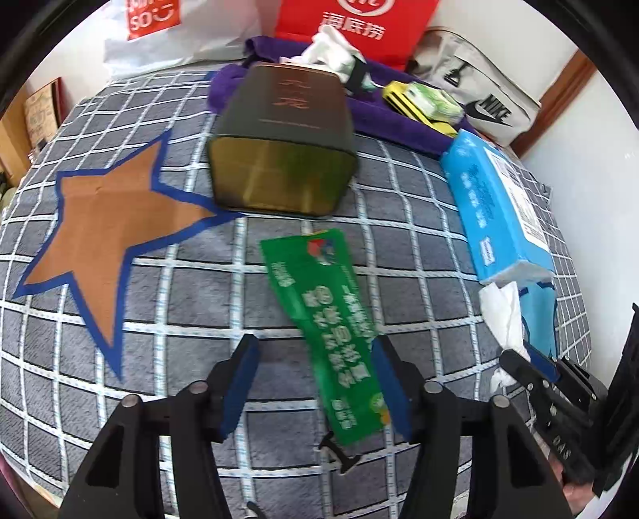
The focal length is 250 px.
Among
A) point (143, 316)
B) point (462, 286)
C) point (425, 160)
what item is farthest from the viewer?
point (425, 160)

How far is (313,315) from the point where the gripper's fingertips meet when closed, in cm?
1.4

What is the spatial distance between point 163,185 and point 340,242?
13.3 cm

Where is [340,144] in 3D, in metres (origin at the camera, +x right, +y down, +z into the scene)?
(0.013, -0.067, 0.111)

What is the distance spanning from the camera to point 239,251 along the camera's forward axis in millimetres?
142

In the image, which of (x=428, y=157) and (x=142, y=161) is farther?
(x=428, y=157)

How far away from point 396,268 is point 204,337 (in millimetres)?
131

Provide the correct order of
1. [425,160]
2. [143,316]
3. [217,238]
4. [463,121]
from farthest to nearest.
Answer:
[463,121] > [425,160] > [217,238] > [143,316]

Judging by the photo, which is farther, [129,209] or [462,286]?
[462,286]

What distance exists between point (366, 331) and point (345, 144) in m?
0.103

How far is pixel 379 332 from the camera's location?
0.145 m

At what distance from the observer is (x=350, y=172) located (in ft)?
0.405

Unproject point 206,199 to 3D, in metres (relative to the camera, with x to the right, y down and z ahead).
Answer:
(-0.073, -0.052, 0.148)

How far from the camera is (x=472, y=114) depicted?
12.94 inches

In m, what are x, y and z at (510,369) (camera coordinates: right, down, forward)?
(0.157, 0.073, 0.141)

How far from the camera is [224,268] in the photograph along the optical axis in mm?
135

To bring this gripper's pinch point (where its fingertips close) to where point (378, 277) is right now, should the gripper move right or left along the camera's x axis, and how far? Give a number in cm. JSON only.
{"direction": "right", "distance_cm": 4.2}

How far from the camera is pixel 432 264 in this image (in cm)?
17.7

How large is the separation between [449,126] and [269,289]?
11.94 inches

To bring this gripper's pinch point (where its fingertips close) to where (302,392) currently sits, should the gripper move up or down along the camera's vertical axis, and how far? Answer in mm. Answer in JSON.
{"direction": "down", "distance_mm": 26}

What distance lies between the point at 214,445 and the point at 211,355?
50mm

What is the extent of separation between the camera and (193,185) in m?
0.149

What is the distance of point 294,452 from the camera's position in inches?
4.18

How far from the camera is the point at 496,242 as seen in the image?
0.538 feet

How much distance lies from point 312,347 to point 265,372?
0.029 m

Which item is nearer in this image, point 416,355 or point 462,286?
point 416,355

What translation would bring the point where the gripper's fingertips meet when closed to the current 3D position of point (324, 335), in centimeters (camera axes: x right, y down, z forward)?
(0.5, -0.3, 0.0)
